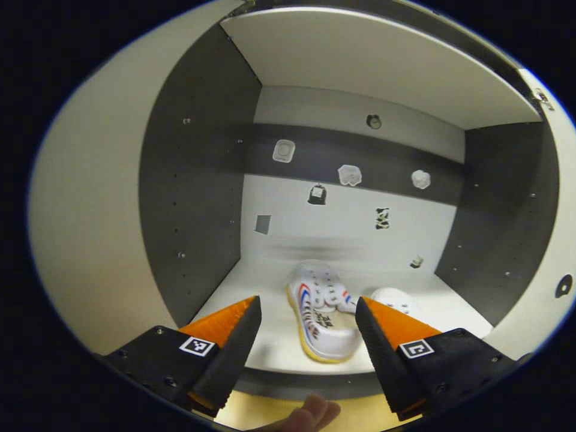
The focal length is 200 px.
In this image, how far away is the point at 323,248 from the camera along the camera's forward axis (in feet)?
1.41

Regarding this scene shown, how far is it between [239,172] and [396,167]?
328 mm

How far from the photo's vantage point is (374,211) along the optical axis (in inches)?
15.39

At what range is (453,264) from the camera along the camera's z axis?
0.31m

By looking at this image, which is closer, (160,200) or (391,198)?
(160,200)

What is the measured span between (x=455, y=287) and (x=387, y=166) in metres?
0.36

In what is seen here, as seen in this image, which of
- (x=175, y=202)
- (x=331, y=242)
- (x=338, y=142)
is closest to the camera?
(x=175, y=202)

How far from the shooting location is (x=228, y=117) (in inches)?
8.98

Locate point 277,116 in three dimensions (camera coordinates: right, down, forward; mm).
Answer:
(-29, -243, 361)

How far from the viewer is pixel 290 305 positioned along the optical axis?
26.6 centimetres

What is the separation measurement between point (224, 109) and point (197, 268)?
0.24m

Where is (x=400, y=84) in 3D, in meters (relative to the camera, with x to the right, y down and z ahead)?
(0.197, -0.282, 0.228)

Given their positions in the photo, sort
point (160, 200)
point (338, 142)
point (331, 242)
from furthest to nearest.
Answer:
point (331, 242)
point (338, 142)
point (160, 200)

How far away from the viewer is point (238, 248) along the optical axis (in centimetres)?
40.3

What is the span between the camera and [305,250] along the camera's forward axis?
437 mm

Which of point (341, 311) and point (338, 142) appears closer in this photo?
point (341, 311)

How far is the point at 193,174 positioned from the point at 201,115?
0.245 ft

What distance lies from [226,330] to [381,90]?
0.47 metres

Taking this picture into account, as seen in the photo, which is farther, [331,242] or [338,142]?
[331,242]

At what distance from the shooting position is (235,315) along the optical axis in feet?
0.37

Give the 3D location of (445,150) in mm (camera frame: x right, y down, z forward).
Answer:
(371, -186, 318)

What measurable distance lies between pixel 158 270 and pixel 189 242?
0.07 meters

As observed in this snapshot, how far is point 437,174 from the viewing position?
340mm
